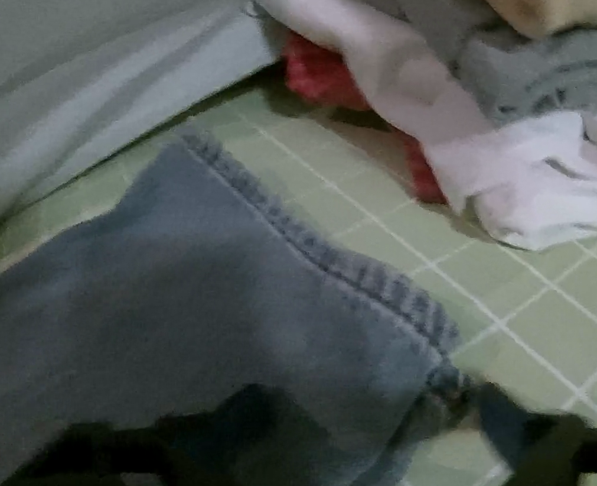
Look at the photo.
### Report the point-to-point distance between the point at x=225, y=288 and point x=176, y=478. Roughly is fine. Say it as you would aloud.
fourteen centimetres

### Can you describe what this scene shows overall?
A blue-grey piece of clothing with a ribbed edge is spread out in the foreground over a green surface with a pale grid pattern. More fabric in white, grey and red is heaped at the upper right, and a pale grey surface is at the upper left. Dark, blurry shapes that are probably the gripper show along the bottom edge.

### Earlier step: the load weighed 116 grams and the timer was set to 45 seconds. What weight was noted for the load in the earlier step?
116 grams

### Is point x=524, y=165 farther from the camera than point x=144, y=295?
no

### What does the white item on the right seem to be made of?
Soft fabric

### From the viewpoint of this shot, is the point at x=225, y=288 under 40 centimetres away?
yes

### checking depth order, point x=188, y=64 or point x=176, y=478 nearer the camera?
point x=176, y=478

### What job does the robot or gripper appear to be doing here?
Handling laundry, perhaps sorting or folding

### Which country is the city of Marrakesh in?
Marrakesh is in Morocco.

